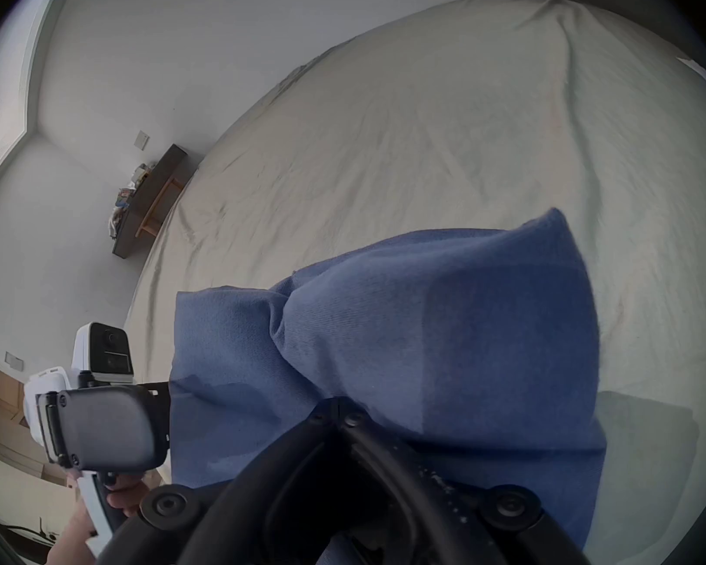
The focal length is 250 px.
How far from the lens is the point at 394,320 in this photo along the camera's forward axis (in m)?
0.101

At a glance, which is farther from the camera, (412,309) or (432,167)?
(432,167)

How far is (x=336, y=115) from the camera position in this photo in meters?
0.293

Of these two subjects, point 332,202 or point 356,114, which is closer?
point 332,202

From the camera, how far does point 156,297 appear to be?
44.0 centimetres

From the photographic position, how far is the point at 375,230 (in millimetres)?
158

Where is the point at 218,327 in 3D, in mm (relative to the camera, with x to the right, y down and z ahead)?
(-79, 26, 130)

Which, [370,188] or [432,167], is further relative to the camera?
[370,188]

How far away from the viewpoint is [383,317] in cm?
10.2

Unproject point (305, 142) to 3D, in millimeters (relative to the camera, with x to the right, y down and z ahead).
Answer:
(-63, -192, 299)

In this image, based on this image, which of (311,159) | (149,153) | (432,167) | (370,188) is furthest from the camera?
(149,153)

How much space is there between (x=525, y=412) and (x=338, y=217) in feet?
0.555

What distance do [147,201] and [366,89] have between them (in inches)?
60.71

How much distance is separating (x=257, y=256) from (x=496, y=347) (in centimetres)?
21.3

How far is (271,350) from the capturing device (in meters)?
0.125

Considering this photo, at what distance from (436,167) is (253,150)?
0.446 metres

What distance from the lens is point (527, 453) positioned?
0.067 meters

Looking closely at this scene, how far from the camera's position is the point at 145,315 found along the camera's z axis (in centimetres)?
44.6

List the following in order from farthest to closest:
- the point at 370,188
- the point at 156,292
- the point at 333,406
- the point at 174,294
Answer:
1. the point at 156,292
2. the point at 174,294
3. the point at 370,188
4. the point at 333,406

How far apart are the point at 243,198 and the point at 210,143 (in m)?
1.507

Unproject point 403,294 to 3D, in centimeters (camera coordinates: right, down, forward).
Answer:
(2.1, 0.5, 10.1)

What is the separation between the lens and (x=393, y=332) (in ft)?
0.329

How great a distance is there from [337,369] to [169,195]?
169.5cm
